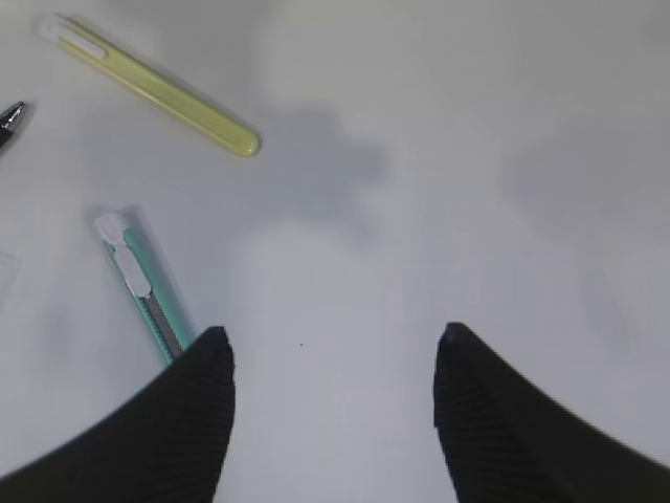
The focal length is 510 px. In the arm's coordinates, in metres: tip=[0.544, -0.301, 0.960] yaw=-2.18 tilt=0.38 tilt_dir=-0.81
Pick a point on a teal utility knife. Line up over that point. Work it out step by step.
Teal utility knife: pixel (140, 277)
Spot straight below the gripper: (302, 259)
Error right in the image ≈ -0.086 m
Error up in the image ≈ -0.008 m
Image right, in the arm's axes = (cos(yaw), sin(yaw)) = (cos(-2.18), sin(-2.18)) = (-0.572, -0.820)
Image up, in the arm's axes = (-sin(yaw), cos(yaw)) = (0.820, -0.572)
Move = error right × image right + error up × image up = -0.086 × (-0.572, -0.820) + (-0.008) × (0.820, -0.572) = (0.043, 0.075) m
New position = tip + move = (0.544, -0.301) + (0.043, 0.075) = (0.587, -0.226) m
Distance to move = √(0.043² + 0.075²) = 0.086 m
Lined up to begin with (within 0.02 m)? 0.086 ≥ 0.02, so no
